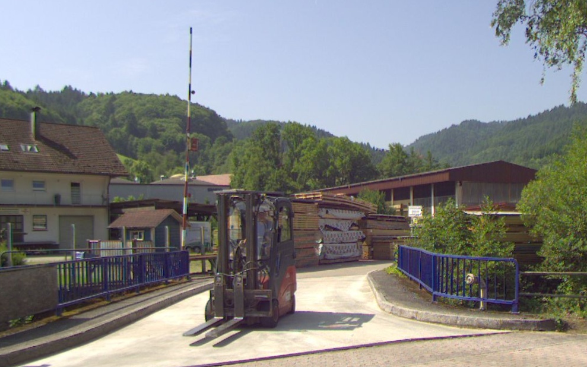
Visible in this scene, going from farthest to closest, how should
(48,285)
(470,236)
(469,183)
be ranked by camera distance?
(469,183) → (470,236) → (48,285)

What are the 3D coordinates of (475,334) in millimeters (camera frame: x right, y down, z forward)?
(2739, 2180, 8477)

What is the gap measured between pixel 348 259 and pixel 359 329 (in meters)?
20.5

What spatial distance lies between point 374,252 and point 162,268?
20.0m

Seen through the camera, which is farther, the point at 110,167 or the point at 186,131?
the point at 110,167

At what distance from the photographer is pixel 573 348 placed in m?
7.55

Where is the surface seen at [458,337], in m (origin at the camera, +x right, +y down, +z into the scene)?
(2.46, 2.18, 8.36)

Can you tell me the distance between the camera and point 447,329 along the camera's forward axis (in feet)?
28.8

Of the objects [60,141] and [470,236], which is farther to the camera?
[60,141]

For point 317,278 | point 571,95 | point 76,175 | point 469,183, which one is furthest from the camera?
point 469,183

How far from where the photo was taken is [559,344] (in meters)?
7.68

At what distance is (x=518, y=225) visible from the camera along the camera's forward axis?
994 inches

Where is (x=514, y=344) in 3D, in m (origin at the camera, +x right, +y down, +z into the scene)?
(3.07, 2.14, 7.74)

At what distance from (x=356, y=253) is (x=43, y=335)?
25809mm

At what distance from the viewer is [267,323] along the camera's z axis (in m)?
9.42

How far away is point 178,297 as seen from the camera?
13.1 metres

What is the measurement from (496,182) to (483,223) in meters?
52.9

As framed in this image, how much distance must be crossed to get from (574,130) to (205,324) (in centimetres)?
2364

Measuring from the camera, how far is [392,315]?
32.5 feet

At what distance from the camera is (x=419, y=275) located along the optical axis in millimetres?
12768

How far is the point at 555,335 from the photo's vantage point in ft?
27.5

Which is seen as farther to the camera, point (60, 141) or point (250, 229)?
point (60, 141)

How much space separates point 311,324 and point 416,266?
4.76 m
